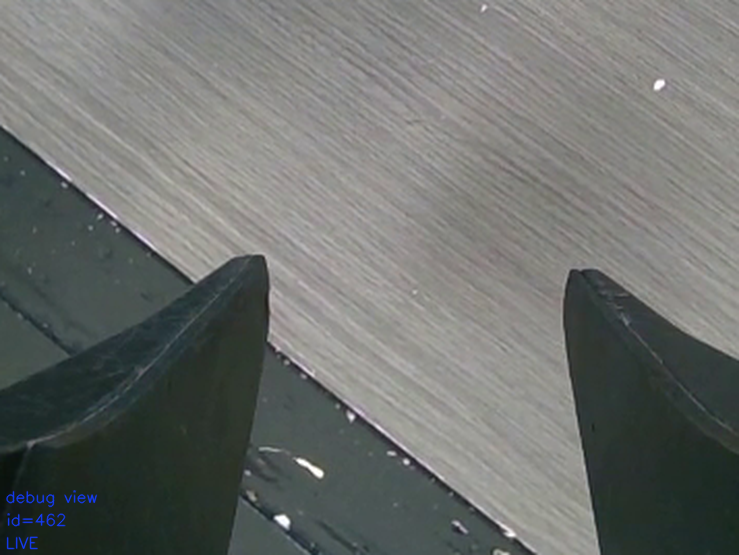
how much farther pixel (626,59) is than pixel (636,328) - 0.216 metres
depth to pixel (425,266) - 0.351 metres
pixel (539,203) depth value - 0.339 metres
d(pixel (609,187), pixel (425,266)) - 0.085 metres
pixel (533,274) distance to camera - 0.343 metres
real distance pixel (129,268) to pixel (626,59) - 0.237 metres
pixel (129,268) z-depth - 0.374 metres
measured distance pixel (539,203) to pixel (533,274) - 0.030 metres
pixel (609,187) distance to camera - 0.333 metres
